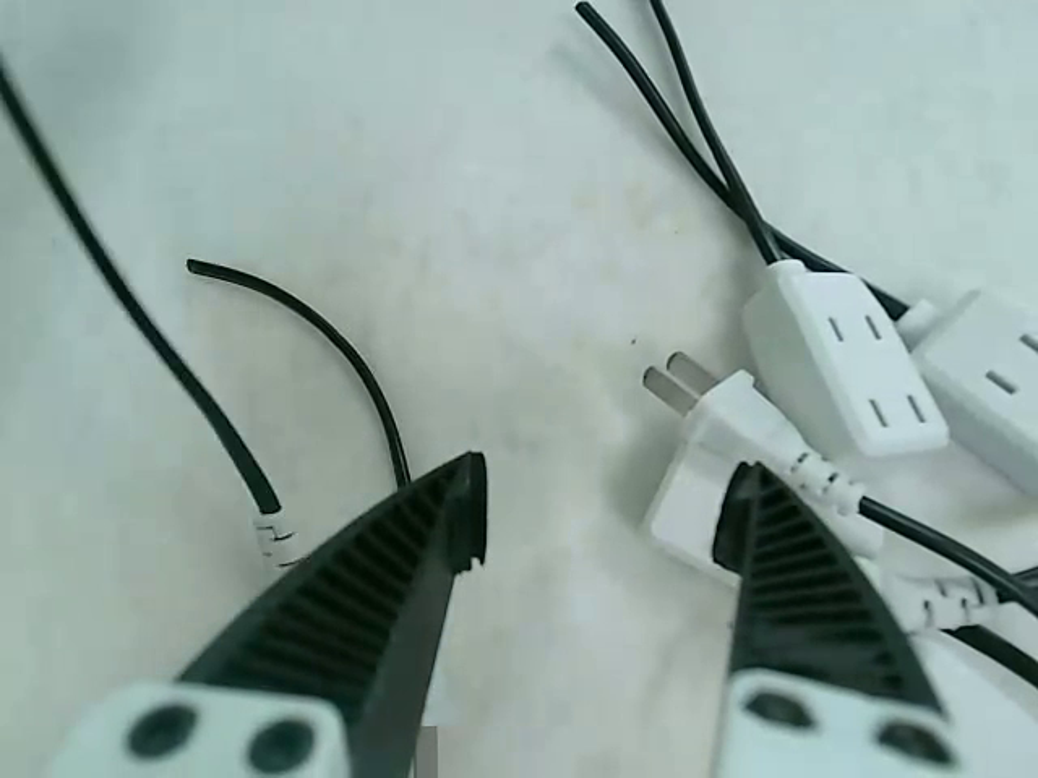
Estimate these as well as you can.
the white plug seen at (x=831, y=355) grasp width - 3.3 cm
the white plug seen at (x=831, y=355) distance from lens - 17.0 cm
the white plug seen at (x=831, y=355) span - 5.4 cm
